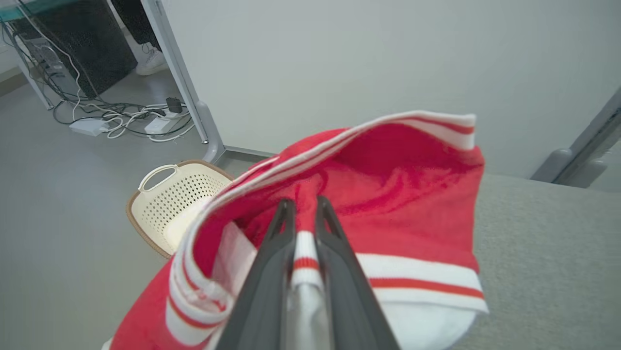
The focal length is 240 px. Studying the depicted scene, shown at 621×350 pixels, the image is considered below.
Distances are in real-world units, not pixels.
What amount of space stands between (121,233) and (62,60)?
3.239 feet

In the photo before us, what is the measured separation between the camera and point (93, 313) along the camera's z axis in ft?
1.85

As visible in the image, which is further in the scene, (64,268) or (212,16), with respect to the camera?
(64,268)

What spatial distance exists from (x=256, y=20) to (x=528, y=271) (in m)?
0.62

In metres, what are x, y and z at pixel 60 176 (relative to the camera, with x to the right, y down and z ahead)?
(-1.026, -0.032, 0.926)

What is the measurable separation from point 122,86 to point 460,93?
173.4 centimetres

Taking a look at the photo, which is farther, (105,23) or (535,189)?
(105,23)

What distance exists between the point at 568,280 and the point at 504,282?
0.06 metres

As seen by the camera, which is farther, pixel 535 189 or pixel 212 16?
pixel 212 16

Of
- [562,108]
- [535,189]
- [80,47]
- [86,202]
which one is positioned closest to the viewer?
[535,189]

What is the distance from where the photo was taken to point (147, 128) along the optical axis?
3.485ft

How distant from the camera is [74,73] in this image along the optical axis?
110.1 centimetres

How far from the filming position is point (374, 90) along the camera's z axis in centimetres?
53.5

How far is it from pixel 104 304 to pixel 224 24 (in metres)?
0.76

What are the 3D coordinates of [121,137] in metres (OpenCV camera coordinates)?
(-0.879, -0.219, 1.077)

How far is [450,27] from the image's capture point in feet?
1.35

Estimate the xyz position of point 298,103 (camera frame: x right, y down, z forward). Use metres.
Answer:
(-0.028, -0.211, 0.619)

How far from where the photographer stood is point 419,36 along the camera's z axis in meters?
0.44

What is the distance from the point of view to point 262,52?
1.812 ft

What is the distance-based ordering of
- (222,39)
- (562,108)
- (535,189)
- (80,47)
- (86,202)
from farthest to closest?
(80,47) > (86,202) > (222,39) > (562,108) > (535,189)

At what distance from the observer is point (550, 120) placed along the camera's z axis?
460mm

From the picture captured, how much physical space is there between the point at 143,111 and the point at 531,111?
4.787 ft

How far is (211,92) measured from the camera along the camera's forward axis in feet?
2.24
